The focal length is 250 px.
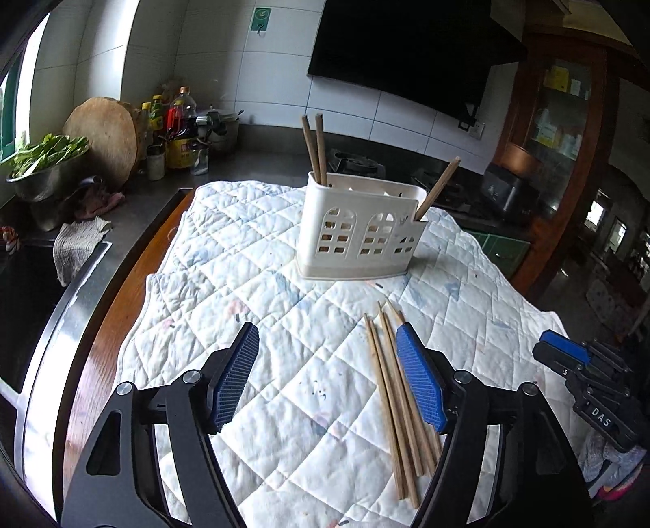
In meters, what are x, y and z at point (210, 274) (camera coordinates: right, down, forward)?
(-0.169, 0.017, 0.332)

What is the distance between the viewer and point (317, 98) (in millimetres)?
951

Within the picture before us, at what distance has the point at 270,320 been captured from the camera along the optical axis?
0.29 meters

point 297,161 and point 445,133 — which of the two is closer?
point 297,161

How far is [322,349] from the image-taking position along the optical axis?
27.4cm

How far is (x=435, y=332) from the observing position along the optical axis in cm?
32.6

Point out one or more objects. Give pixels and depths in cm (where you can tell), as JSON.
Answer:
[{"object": "sink", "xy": [24, 308]}, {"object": "white plastic utensil holder", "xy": [360, 233], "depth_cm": 33.5}, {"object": "round wooden board", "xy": [106, 140]}, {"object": "rag", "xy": [77, 243]}, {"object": "quilted white cloth", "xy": [264, 293], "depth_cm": 32.6}]

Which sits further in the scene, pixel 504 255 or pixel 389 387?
pixel 504 255

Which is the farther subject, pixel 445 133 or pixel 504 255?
pixel 445 133

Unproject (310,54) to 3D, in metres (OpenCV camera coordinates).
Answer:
(-0.073, -0.906, 0.810)

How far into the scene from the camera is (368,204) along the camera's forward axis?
30.8cm

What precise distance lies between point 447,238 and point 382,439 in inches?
20.44

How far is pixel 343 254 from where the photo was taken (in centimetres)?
35.3

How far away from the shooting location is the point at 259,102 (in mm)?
917

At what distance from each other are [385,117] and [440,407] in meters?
1.26

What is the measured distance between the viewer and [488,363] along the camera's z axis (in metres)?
0.29

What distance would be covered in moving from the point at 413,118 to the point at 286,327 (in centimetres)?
120.9

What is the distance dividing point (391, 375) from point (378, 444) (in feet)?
0.28
